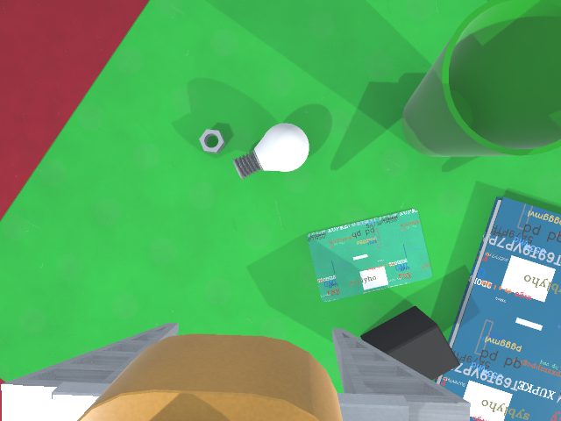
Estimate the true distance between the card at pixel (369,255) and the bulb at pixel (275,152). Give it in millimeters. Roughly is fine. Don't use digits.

one hundred seven millimetres

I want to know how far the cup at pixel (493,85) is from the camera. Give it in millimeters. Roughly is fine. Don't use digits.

two hundred forty millimetres

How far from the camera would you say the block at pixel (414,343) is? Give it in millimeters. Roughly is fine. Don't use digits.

two hundred thirty-five millimetres

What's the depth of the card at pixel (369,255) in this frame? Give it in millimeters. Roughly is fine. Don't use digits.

two hundred seventy-eight millimetres

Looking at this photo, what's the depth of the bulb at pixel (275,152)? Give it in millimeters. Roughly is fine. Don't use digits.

two hundred forty-seven millimetres

